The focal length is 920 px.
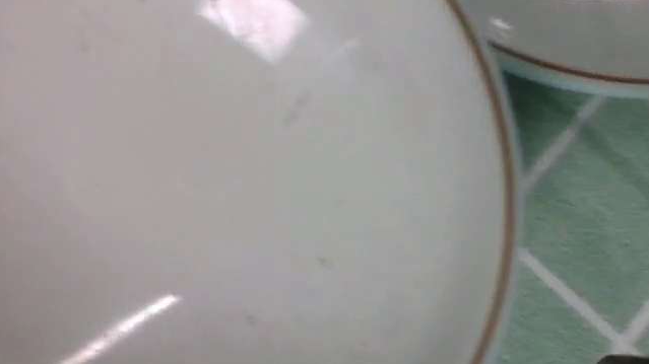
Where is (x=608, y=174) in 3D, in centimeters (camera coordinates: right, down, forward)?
(6.4, -0.2, 20.6)

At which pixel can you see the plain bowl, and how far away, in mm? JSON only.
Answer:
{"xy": [119, 174], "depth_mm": 191}

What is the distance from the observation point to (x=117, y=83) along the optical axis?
191 millimetres

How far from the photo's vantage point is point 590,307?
205mm

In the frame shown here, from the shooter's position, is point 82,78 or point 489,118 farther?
point 82,78

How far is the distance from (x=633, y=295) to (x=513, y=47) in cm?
6.5

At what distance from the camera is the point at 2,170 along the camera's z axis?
0.614 ft

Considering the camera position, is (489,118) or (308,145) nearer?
(489,118)

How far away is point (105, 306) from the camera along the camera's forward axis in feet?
0.62

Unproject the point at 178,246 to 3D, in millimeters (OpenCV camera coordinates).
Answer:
(-31, 14, 192)

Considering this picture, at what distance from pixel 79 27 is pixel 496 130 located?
88 millimetres

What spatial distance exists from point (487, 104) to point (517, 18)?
0.03m

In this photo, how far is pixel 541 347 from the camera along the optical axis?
0.20m

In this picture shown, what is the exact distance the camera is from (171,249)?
19.2cm

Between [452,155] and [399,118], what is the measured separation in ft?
0.05

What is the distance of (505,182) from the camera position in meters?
0.16

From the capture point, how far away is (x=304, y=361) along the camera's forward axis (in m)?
0.19

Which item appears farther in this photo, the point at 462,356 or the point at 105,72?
the point at 105,72
